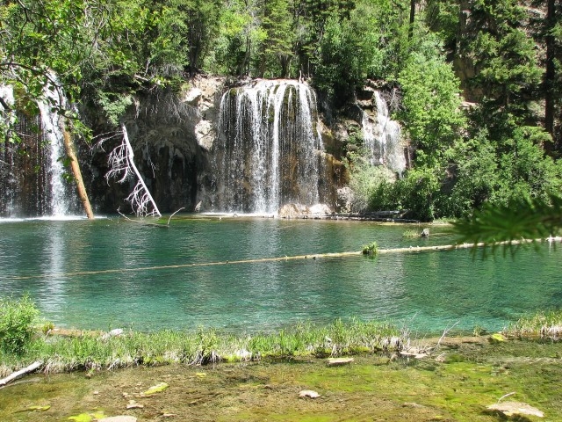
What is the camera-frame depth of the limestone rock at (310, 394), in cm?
567.6
